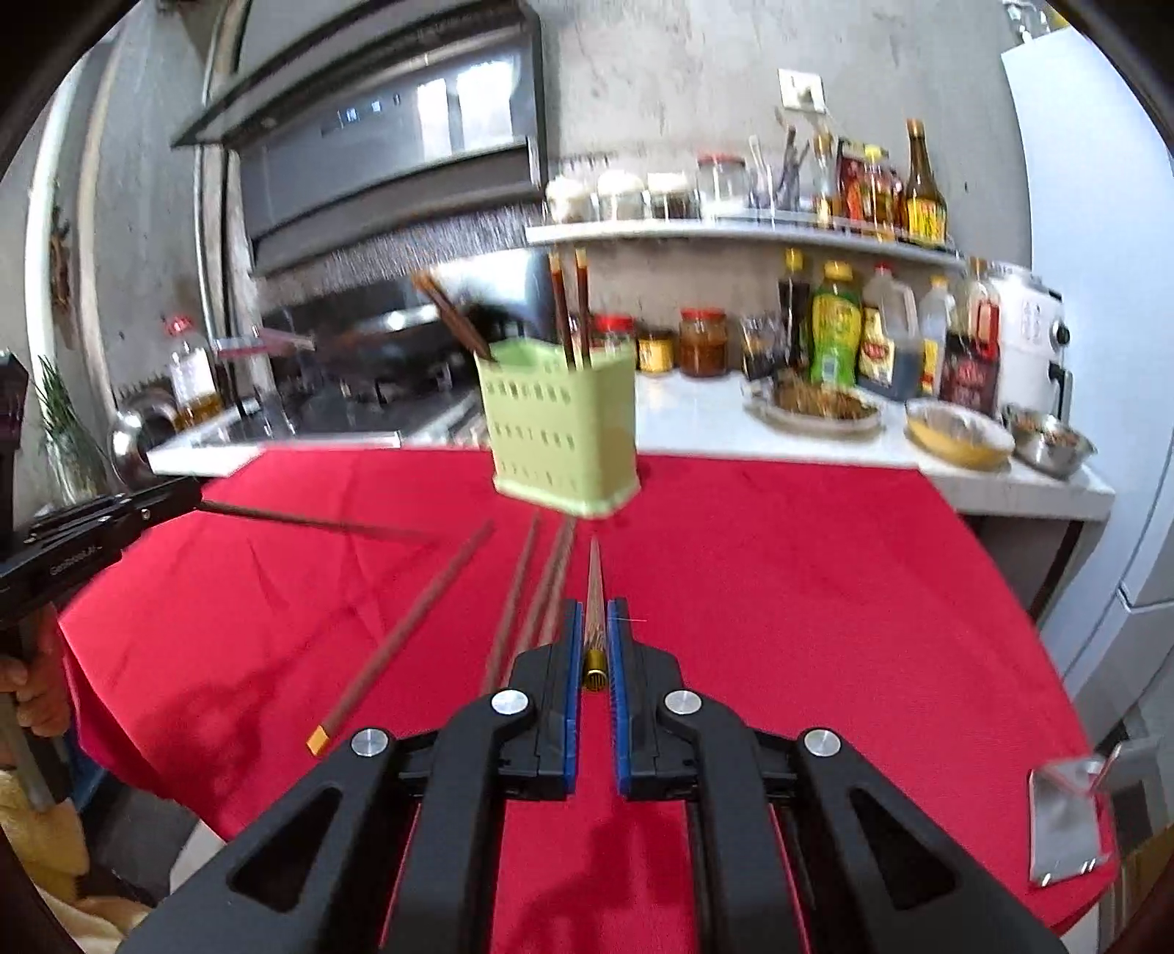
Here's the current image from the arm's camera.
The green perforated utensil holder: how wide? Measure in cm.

14.0 cm, roughly.

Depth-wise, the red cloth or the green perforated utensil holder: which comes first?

The red cloth, by the look of it.

